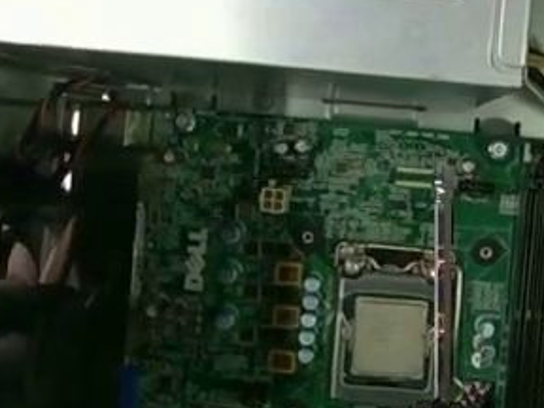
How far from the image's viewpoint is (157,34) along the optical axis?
0.18m

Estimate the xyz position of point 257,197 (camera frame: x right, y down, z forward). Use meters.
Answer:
(-0.005, -0.003, 0.321)

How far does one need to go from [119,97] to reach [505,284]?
0.18 meters

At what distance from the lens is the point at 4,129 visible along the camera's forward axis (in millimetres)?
249

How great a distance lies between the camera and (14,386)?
0.710ft

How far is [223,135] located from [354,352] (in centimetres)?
10.6

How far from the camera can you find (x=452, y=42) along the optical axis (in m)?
0.17

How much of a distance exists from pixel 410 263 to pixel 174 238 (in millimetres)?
100

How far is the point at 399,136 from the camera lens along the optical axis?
309 millimetres

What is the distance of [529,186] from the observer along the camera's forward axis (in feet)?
0.98

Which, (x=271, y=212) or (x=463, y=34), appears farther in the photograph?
(x=271, y=212)

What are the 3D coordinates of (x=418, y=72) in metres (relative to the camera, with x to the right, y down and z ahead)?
(0.034, -0.030, 0.169)

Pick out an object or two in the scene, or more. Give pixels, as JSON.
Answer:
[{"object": "memory stick", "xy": [446, 289]}]

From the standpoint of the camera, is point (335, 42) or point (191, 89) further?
point (191, 89)

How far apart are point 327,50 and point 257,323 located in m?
0.18

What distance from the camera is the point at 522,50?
0.536 feet

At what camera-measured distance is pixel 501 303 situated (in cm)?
30.8

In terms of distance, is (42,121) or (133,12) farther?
(42,121)
